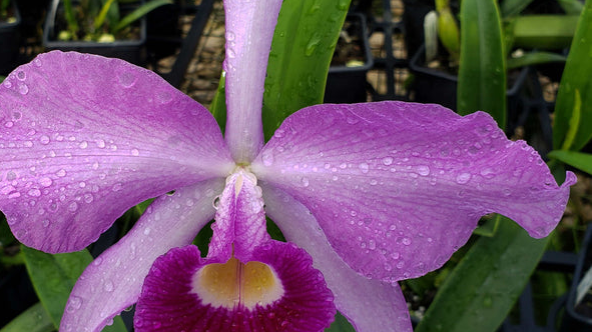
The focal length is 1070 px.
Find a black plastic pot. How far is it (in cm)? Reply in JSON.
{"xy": [449, 86], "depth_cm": 83.0}
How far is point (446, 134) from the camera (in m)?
0.462
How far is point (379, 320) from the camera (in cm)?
50.2
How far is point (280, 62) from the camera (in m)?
0.537
